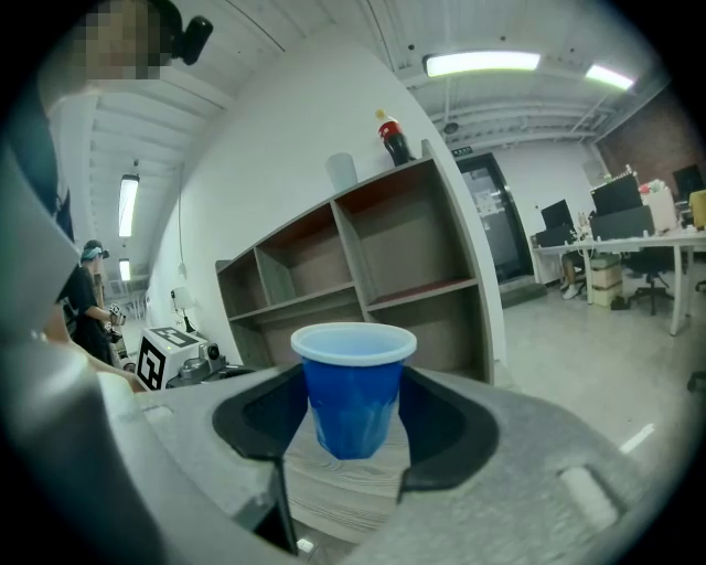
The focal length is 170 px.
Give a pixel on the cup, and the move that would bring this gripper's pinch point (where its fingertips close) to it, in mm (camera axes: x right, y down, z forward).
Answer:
[353, 386], offset (7, -6, -39)

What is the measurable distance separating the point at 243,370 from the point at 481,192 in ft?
11.960

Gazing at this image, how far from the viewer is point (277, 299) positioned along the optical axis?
0.526 m

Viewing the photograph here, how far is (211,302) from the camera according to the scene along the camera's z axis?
2.984ft

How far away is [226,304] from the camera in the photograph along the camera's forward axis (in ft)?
2.012

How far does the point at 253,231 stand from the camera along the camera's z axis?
2.197 feet

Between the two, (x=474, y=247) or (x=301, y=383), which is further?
(x=474, y=247)

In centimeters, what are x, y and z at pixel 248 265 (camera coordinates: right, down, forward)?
(-45.5, -7.3, 64.6)

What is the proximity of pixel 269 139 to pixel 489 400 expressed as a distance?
1012 mm

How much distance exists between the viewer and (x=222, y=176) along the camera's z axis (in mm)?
757

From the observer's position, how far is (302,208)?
1.835 ft

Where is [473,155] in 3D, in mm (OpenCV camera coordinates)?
(2162, -2300, 2159)

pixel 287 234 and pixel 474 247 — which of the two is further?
pixel 287 234

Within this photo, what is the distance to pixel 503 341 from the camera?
1.222ft

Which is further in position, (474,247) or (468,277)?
(474,247)

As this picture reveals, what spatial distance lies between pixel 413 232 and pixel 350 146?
1.211ft

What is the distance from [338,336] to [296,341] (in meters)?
0.031

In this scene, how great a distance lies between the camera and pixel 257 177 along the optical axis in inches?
25.02
